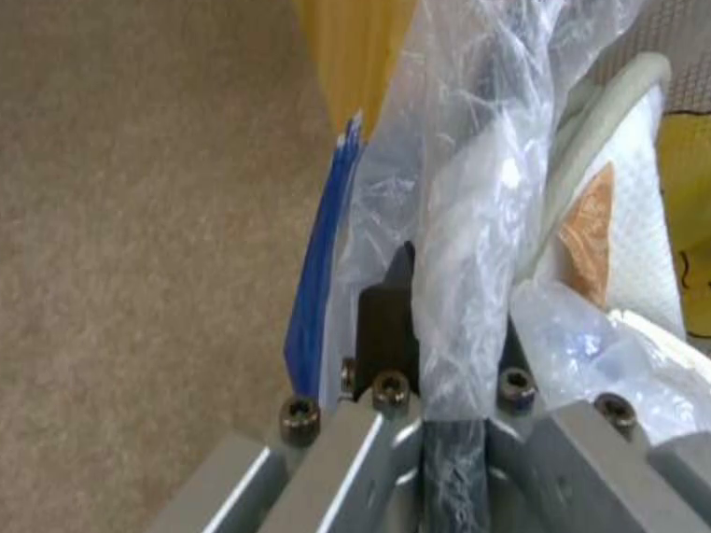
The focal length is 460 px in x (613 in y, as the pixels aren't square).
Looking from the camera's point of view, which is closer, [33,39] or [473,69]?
[473,69]

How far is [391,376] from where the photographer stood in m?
0.103

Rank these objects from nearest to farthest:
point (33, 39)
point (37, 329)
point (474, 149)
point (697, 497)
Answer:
point (697, 497), point (474, 149), point (37, 329), point (33, 39)

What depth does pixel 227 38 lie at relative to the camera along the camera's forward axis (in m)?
0.604

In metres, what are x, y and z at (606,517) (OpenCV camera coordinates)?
(0.041, 0.030, 0.070)

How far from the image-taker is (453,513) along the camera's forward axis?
94 mm

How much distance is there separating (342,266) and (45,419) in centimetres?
38.1

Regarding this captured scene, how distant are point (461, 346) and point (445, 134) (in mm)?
40

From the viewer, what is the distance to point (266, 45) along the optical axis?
60.7 cm

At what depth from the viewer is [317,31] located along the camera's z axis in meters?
0.534

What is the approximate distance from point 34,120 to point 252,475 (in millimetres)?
580

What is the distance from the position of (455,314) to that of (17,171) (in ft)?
1.837

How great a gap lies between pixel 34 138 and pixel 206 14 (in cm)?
23.5

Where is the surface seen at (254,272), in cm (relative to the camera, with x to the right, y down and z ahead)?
(-10.5, 0.5, 48.4)

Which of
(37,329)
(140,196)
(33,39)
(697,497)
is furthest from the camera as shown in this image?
(33,39)

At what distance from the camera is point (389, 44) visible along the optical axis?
1.249 ft

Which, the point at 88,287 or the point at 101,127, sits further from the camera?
the point at 101,127

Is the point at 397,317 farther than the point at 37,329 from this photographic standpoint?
No

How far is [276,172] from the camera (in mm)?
535

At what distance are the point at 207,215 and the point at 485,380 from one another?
17.81 inches

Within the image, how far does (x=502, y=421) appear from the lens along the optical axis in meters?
0.094

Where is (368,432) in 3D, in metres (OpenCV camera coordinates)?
(0.002, 0.024, 0.086)

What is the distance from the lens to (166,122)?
544 millimetres
